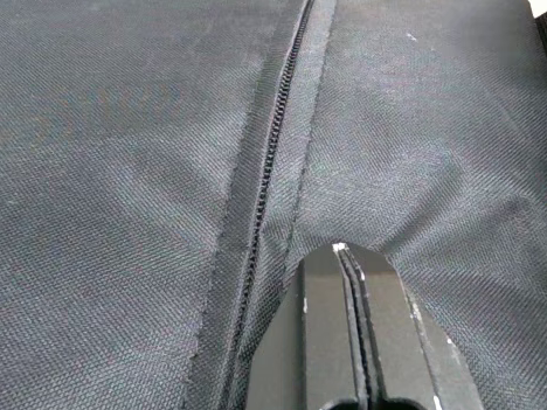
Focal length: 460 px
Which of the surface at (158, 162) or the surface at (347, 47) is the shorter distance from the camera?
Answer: the surface at (158, 162)
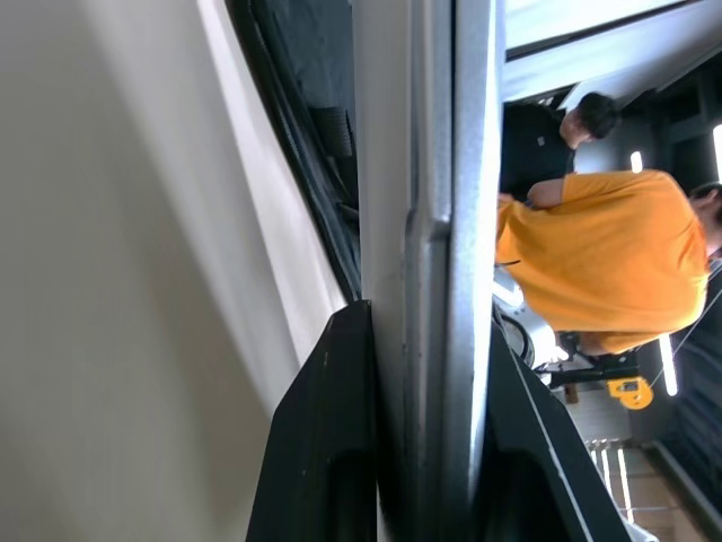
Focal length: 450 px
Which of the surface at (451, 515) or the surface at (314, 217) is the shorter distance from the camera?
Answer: the surface at (451, 515)
